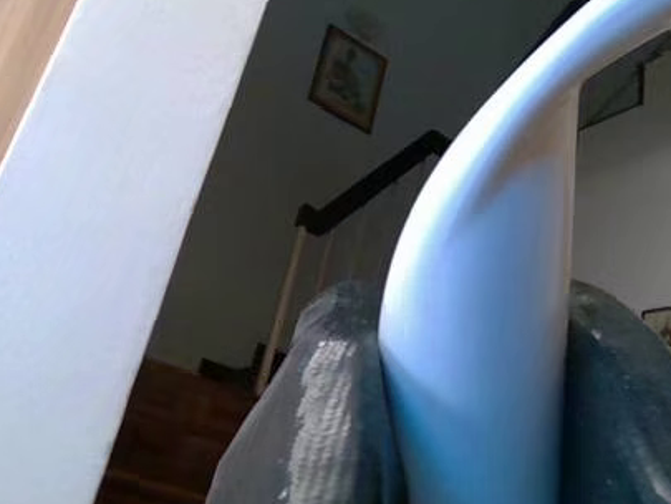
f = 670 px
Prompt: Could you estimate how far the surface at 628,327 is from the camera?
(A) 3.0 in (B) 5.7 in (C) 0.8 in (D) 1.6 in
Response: (A) 3.0 in

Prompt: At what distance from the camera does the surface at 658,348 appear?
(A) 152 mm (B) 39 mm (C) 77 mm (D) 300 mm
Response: (C) 77 mm

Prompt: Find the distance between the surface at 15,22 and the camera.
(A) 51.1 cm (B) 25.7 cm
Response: (A) 51.1 cm

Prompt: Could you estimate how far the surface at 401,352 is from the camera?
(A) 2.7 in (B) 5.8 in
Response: (A) 2.7 in

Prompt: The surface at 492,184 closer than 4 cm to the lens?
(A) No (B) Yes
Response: (A) No

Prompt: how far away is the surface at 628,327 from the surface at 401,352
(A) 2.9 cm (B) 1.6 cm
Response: (A) 2.9 cm

